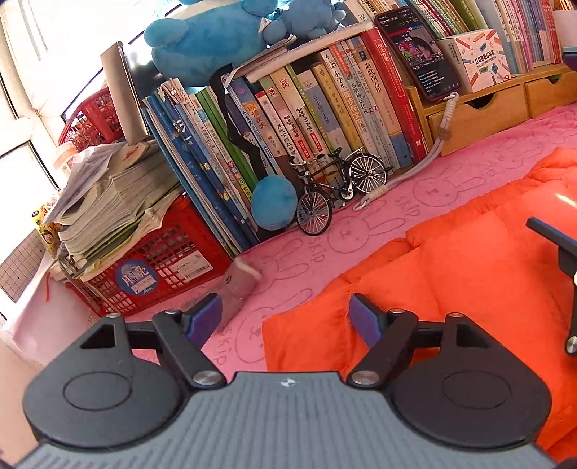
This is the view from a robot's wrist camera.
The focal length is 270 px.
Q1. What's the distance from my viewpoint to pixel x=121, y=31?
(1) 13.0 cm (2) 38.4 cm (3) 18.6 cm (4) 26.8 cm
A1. (2) 38.4 cm

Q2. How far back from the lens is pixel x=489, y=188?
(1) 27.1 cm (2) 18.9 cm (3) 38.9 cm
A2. (1) 27.1 cm

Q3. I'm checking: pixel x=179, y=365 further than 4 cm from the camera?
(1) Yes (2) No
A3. (1) Yes

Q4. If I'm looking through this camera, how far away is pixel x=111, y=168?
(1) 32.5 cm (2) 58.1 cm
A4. (1) 32.5 cm

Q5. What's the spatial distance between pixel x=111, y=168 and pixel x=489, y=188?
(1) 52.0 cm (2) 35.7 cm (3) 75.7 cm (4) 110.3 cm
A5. (1) 52.0 cm

